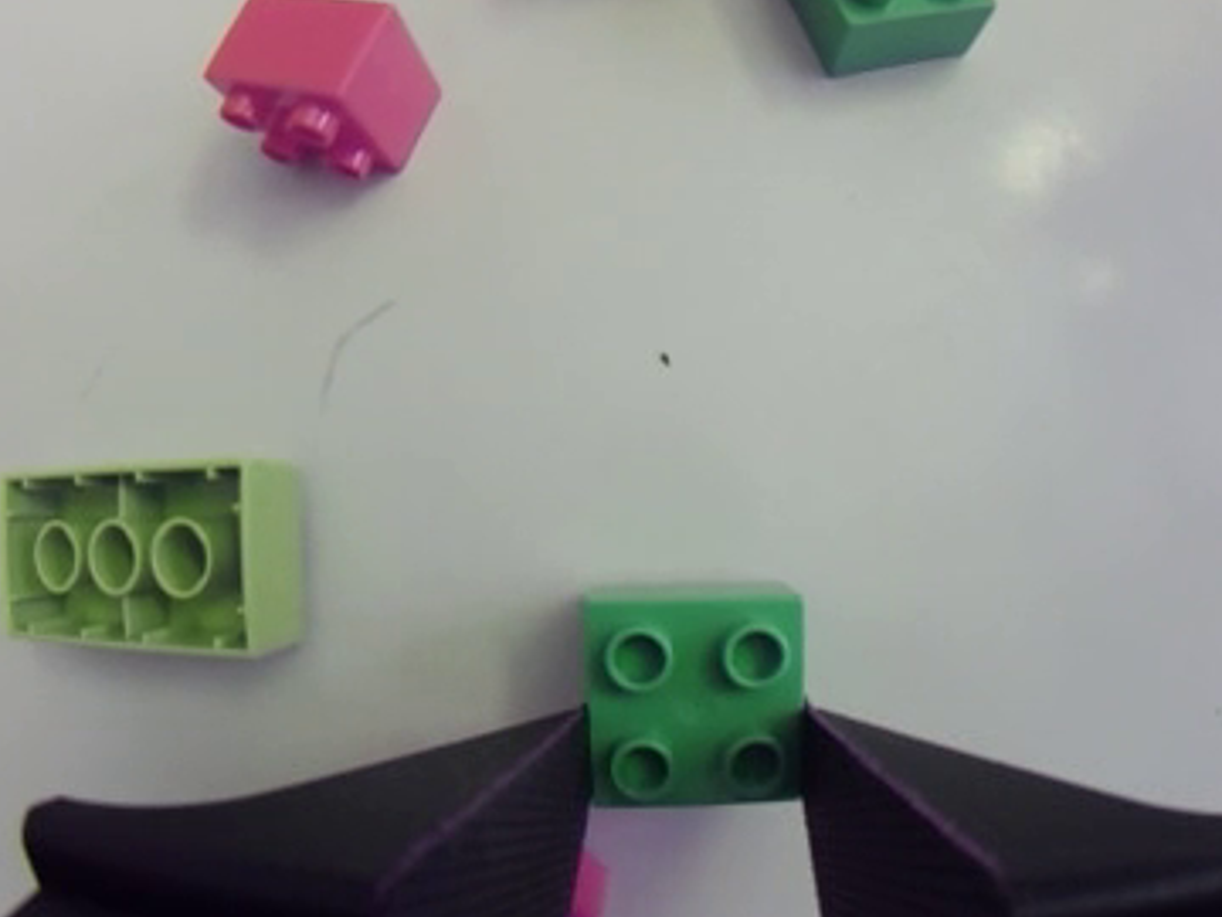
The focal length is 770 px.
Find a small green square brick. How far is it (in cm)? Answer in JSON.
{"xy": [697, 691], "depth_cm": 10.7}
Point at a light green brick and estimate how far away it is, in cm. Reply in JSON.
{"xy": [154, 558], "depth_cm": 10.5}
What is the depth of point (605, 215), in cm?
12.7
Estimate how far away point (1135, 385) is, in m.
0.130
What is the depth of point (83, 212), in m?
0.125
